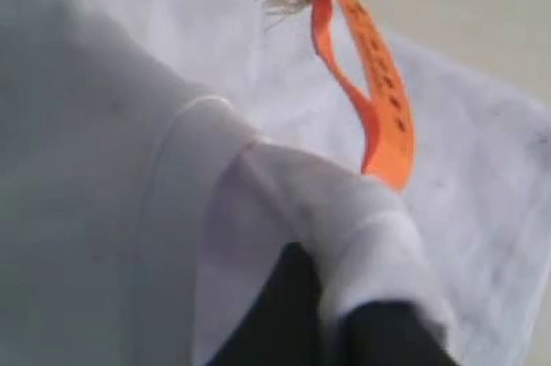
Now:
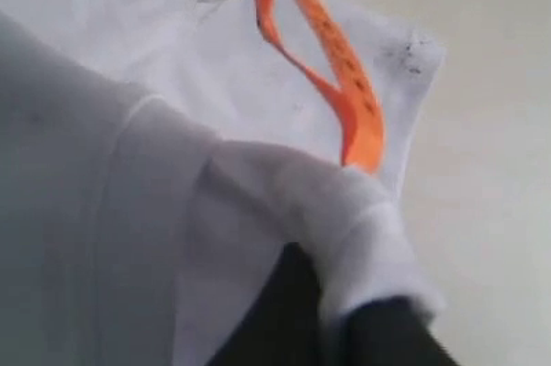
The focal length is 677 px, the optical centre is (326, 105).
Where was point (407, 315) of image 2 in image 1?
on the gripper
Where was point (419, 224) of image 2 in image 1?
out of view
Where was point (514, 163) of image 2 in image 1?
out of view
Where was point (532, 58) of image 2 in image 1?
out of view
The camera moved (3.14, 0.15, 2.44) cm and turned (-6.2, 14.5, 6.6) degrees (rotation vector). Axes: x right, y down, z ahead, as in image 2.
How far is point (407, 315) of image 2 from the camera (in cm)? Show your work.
Match in image 1: it moves with the camera, so can't triangulate
Depth ≈ 9.1 cm
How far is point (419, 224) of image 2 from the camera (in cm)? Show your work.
Match in image 1: out of view, so can't triangulate
Depth ≈ 35.3 cm
